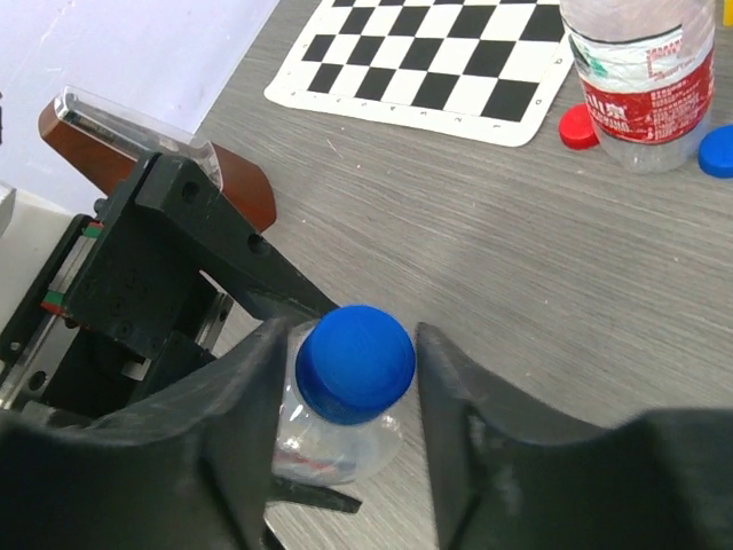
In a coordinate system for this image where y increases upward, would the red cap at 576,132 get a lower y value than the blue cap at 357,361? no
Which side of the blue cap at 357,361 needs a block so the red cap at 576,132 can't slide sideways into it, left or right, from the camera's view? right
Suppose a toss meant for the red cap at 576,132 hit the blue cap at 357,361 instead. Did it go wide to the right or left of the target, as seen by the camera? left
A helper must lay a rope straight from the camera to one object. Which requires the shortest rope, the red cap at 576,132 or the blue cap at 357,361? the blue cap
If objects were handed over in order from the top of the image to the bottom, which of the red cap at 576,132 or the blue cap at 357,361 would be handed over last? the blue cap
